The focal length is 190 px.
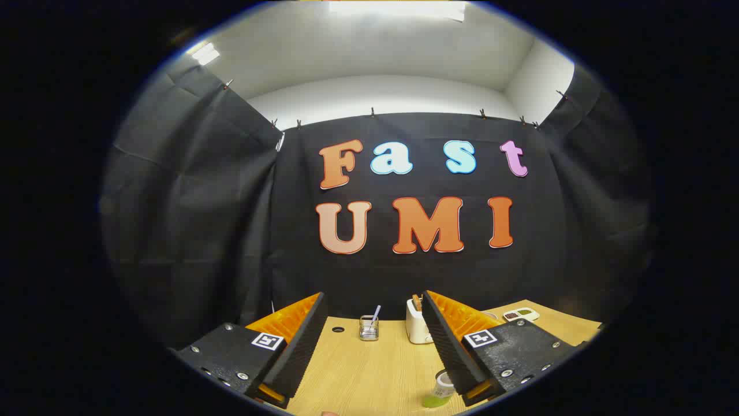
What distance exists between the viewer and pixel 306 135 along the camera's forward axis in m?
1.11

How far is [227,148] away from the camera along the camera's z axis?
0.66 metres

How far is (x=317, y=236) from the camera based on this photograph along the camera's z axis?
0.93m

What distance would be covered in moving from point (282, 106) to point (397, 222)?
166.4 centimetres

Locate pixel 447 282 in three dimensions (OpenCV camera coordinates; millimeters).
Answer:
(349, 368, 806)

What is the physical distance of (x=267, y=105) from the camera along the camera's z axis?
141.1 cm

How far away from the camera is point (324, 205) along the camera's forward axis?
96.4 cm

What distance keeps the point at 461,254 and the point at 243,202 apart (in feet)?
3.63

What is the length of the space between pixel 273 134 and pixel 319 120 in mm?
382

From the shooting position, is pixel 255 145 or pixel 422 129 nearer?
pixel 255 145

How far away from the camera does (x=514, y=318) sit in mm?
510

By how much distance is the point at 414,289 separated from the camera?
0.82 meters

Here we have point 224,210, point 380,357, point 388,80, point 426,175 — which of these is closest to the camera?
point 380,357

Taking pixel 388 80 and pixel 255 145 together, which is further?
pixel 388 80

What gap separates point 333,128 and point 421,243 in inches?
38.23

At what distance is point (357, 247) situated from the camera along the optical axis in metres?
0.90

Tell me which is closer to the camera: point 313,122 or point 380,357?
point 380,357

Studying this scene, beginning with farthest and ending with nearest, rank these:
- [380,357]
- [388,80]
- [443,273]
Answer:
[388,80]
[443,273]
[380,357]

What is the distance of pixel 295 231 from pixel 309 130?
0.78 metres

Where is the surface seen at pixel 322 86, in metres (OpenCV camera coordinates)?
(-0.510, -1.441, 1.384)

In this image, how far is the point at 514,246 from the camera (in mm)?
804

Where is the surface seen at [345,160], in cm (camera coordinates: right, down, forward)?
(-16.5, -36.0, 102.5)

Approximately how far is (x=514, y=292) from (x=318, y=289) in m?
1.05
